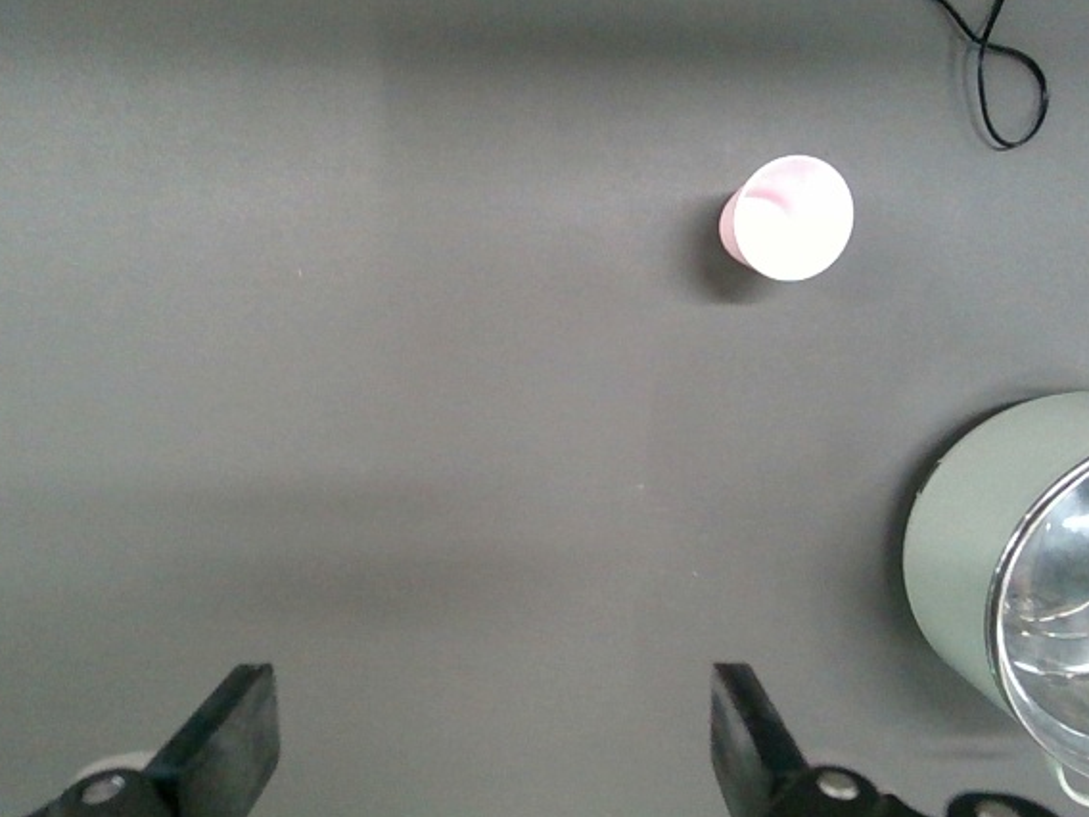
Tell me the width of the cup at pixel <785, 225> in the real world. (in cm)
7.8cm.
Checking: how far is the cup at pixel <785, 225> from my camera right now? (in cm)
51.0cm.
